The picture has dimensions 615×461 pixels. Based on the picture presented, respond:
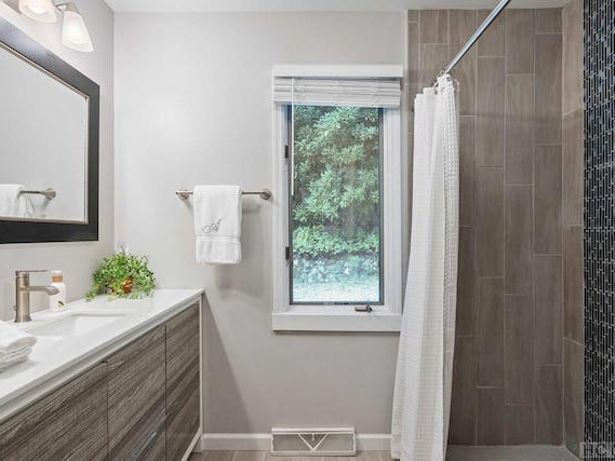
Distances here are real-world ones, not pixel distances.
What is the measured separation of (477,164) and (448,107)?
0.60 m

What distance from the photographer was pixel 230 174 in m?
2.38

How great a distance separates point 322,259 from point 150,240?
97 centimetres

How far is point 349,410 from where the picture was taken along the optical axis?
7.75ft

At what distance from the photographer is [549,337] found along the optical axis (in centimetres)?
236

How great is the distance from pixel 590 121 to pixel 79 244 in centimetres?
258

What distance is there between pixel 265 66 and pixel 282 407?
1887mm

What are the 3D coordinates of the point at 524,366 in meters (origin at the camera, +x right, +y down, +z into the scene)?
(1.19, 0.75, 2.36)

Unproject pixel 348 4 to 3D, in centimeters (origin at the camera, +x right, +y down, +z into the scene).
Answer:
(22, -120, 228)

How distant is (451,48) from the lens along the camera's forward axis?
2337 millimetres

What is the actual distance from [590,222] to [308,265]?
4.79ft

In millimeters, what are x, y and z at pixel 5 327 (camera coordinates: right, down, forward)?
(-732, 236, 1035)

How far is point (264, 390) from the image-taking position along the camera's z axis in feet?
7.77

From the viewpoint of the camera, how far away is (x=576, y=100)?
7.40 ft

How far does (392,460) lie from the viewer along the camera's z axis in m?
2.25

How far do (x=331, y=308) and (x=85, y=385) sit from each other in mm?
1463

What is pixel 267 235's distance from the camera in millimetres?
2381

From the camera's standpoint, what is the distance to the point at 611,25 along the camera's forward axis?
6.58ft
